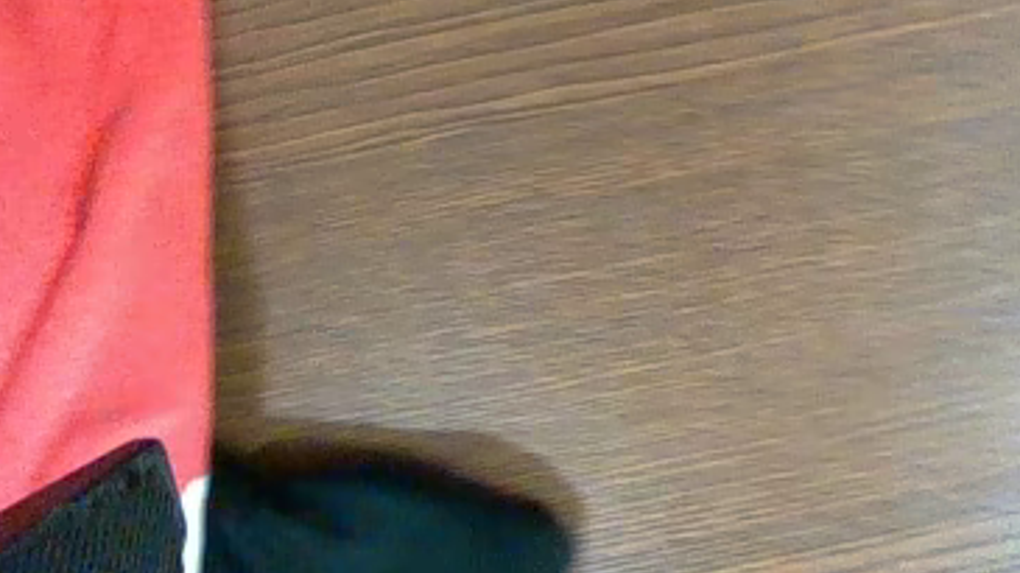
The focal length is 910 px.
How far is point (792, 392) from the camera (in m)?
0.25
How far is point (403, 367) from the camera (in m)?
0.26
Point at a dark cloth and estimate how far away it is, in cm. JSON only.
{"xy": [384, 566], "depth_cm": 24.9}
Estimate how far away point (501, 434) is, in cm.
25.6
